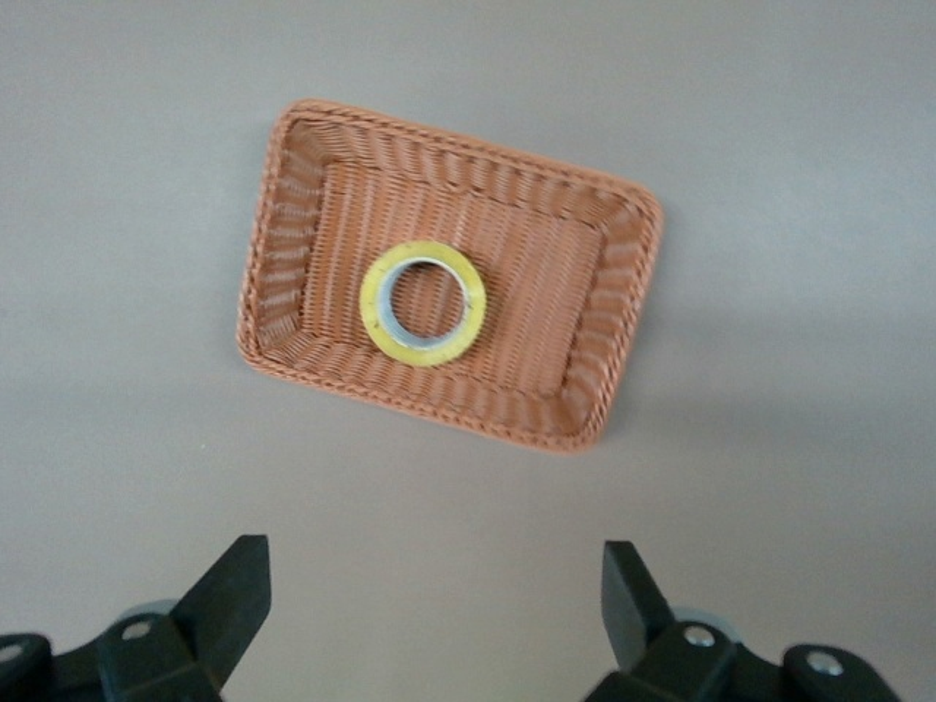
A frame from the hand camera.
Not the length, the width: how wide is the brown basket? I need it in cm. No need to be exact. 24 centimeters
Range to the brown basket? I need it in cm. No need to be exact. 54 centimeters
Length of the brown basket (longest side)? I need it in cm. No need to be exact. 35 centimeters
